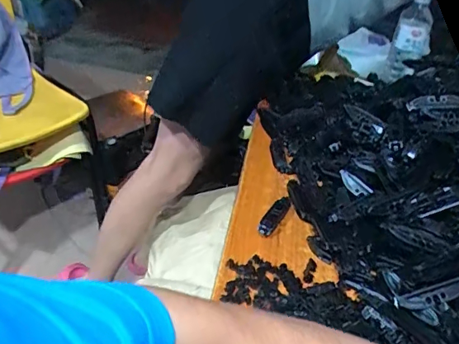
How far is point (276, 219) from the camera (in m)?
0.596
